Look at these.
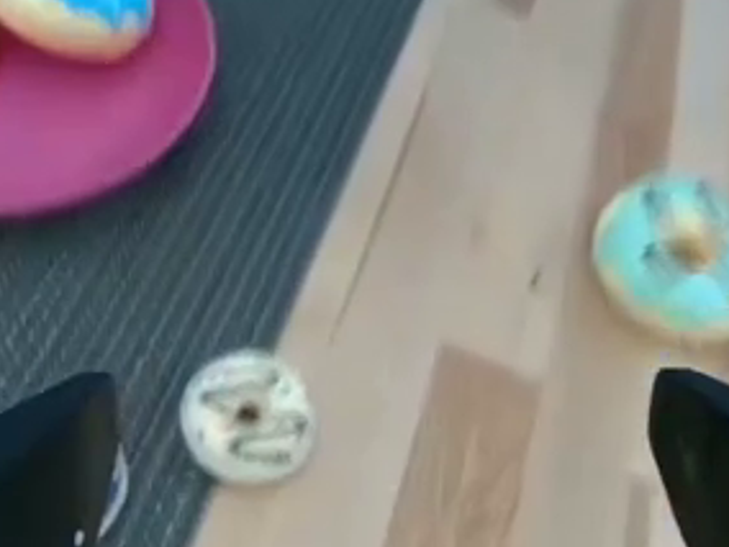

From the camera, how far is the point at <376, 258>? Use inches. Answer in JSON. {"answer_in": 14.4}
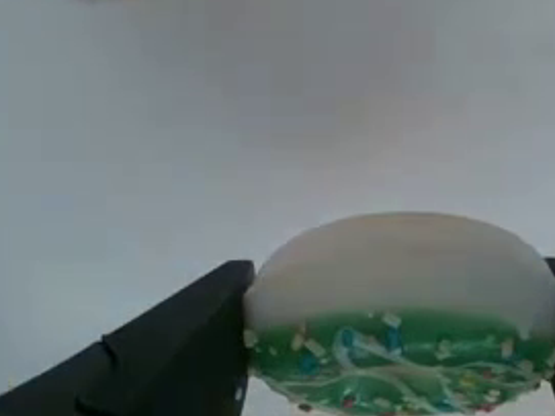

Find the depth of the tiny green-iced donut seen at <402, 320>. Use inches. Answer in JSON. {"answer_in": 3.2}
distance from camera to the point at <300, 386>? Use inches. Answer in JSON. {"answer_in": 3.6}
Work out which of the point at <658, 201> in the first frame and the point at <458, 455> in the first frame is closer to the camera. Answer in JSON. {"answer": "point at <458, 455> in the first frame"}
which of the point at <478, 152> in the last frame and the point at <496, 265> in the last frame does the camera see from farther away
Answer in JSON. {"answer": "point at <478, 152> in the last frame"}
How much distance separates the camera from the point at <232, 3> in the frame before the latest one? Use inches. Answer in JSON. {"answer_in": 16.9}
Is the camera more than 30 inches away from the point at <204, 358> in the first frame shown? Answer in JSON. {"answer": false}
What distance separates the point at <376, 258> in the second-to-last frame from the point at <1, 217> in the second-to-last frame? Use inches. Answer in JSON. {"answer_in": 6.1}
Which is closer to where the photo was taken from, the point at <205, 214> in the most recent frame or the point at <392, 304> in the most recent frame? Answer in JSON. {"answer": "point at <392, 304> in the most recent frame"}
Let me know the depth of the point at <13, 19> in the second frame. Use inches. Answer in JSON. {"answer_in": 3.7}
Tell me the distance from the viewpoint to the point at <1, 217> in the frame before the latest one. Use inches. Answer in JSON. {"answer_in": 12.0}
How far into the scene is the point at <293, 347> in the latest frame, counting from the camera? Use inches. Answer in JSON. {"answer_in": 3.4}
